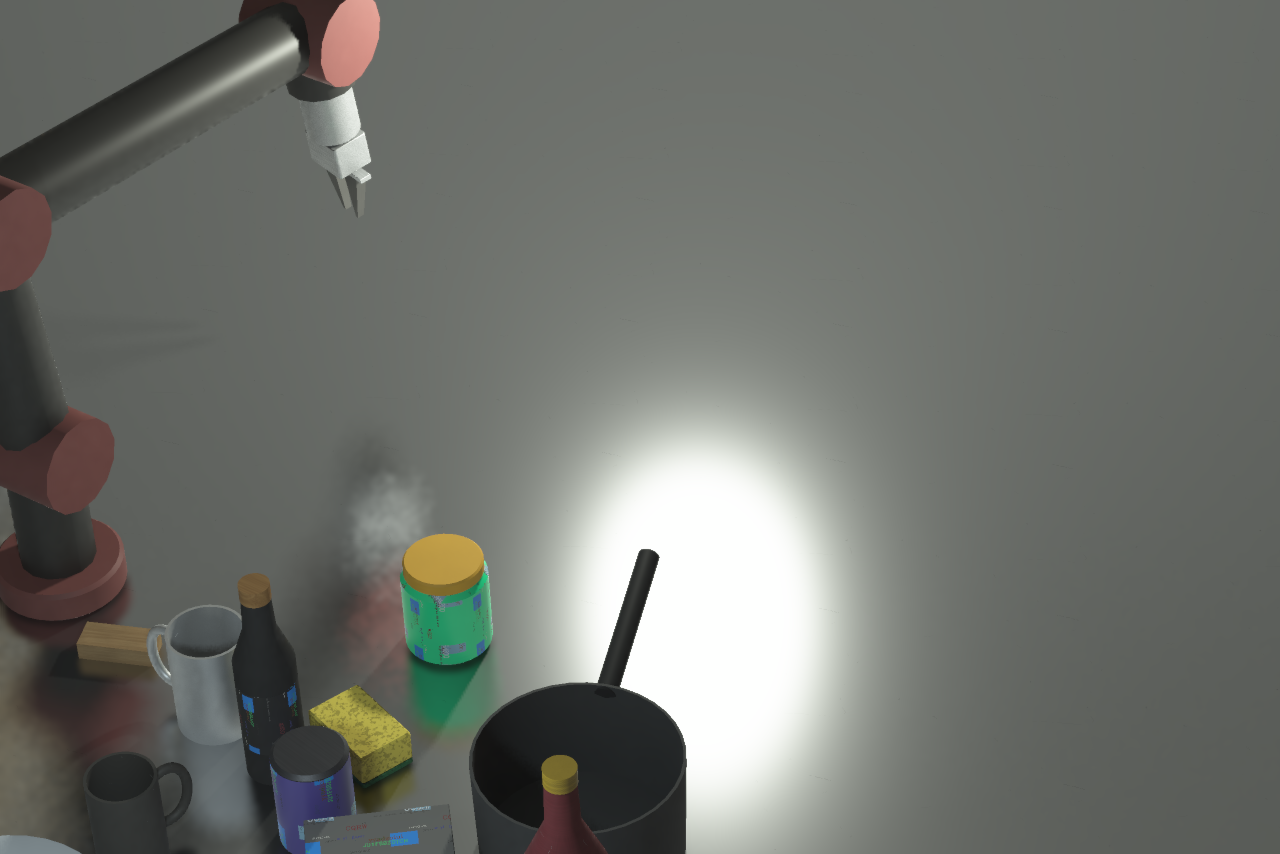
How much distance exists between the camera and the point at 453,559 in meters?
3.260

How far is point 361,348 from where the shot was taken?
3.713m

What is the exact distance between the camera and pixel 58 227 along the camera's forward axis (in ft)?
12.846

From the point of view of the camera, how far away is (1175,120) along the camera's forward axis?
13.214ft

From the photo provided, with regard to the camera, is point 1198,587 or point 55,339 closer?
point 1198,587

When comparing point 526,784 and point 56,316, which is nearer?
point 526,784

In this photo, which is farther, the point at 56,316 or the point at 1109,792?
the point at 56,316

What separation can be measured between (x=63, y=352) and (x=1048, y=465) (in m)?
1.110

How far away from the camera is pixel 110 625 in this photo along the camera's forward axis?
131.06 inches

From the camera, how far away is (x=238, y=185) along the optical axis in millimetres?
3974

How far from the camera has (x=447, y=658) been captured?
3284 millimetres

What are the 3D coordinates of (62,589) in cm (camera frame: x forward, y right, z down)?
(335.1, -58.5, 16.5)

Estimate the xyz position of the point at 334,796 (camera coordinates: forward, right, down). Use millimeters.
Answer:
(3047, -282, 340)

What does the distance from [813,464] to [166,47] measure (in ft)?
3.857

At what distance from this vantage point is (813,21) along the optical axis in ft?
13.876

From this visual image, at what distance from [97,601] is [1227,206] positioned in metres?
1.414

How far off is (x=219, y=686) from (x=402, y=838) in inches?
10.90
